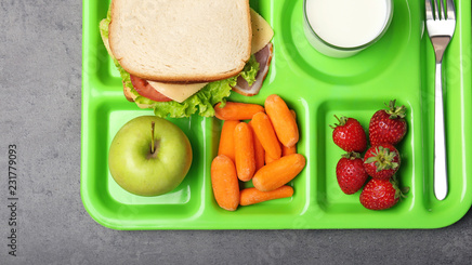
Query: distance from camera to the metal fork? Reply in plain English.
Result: 0.578 m, roughly.
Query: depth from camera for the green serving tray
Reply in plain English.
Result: About 0.579 m.
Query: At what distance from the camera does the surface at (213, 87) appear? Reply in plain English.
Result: The depth is 0.573 m.
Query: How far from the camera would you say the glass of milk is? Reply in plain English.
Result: Around 0.535 m.
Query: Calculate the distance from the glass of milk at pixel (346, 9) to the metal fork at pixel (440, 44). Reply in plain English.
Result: roughly 0.102 m
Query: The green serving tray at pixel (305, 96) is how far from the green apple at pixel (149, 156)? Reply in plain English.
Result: Around 0.147 m.
